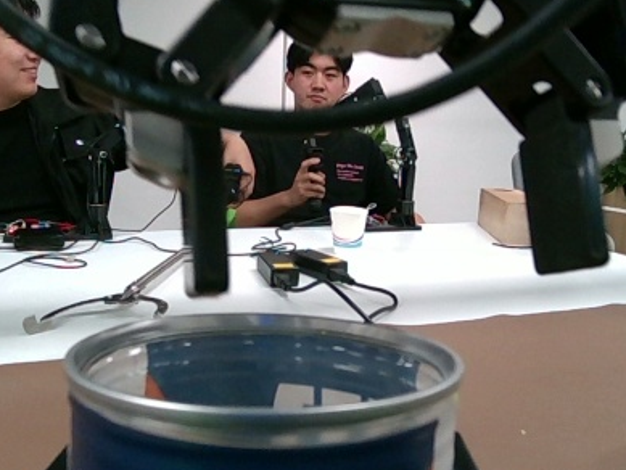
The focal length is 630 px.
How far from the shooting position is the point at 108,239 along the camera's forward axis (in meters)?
1.207

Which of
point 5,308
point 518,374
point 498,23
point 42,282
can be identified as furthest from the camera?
point 42,282

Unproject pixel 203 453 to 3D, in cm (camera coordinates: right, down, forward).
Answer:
(-1.6, 3.1, 8.8)

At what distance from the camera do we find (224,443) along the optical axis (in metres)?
0.088

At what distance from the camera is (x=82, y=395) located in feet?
0.319

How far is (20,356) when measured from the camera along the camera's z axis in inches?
25.19

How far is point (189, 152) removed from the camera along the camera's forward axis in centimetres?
14.9

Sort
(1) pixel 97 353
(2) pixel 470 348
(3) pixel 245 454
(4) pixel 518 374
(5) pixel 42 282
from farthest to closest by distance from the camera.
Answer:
(5) pixel 42 282 > (2) pixel 470 348 > (4) pixel 518 374 > (1) pixel 97 353 > (3) pixel 245 454

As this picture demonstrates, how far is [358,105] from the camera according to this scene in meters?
0.136

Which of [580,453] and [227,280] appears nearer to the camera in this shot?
[227,280]

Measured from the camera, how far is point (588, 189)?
16.9 cm

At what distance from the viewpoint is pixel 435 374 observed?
4.83 inches

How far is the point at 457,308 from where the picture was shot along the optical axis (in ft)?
2.834

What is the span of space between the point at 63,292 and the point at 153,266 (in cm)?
18.0

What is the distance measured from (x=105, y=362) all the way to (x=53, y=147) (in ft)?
4.893

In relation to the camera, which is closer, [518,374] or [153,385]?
[153,385]

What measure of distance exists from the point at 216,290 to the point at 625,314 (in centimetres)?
81.7

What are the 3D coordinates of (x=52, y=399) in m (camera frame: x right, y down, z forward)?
(-0.220, 0.139, 0.520)

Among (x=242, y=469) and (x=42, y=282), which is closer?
(x=242, y=469)

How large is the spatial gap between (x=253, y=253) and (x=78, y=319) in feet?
1.372

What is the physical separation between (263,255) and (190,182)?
87.0cm

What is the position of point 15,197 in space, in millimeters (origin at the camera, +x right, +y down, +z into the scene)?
(-678, -86, 1412)

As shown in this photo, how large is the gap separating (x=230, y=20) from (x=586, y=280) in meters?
1.018
